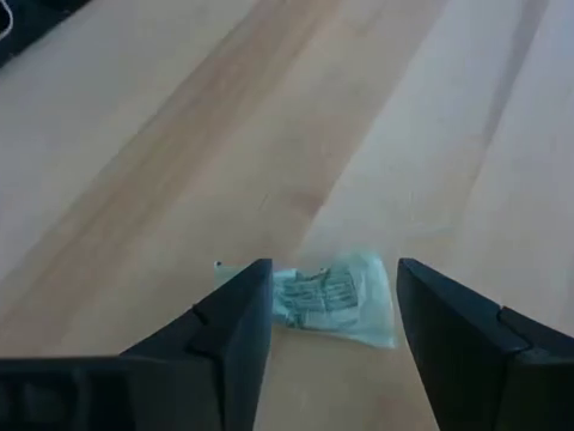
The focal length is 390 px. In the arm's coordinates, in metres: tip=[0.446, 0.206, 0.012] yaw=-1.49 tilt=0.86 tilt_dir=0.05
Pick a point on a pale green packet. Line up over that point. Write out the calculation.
Pale green packet: at (331, 301)
Where the gripper would land: (341, 293)
Error right in the picture ≈ -0.003 m
Error up in the picture ≈ -0.003 m
Picture right, in the arm's axes = (cos(yaw), sin(yaw)) = (cos(-1.49), sin(-1.49)) = (0.081, -0.997)
Picture up, in the arm's axes = (-sin(yaw), cos(yaw)) = (0.997, 0.081)
Move = error right · picture right + error up · picture up = -0.003 · (0.081, -0.997) + (-0.003) · (0.997, 0.081) = (-0.003, 0.003) m
New position = tip + move = (0.446, 0.206) + (-0.003, 0.003) = (0.443, 0.209) m
Distance to move = √((-0.003)² + 0.003²) = 0.004 m
Lined up already (within 0.02 m)? 0.004 < 0.02, so yes
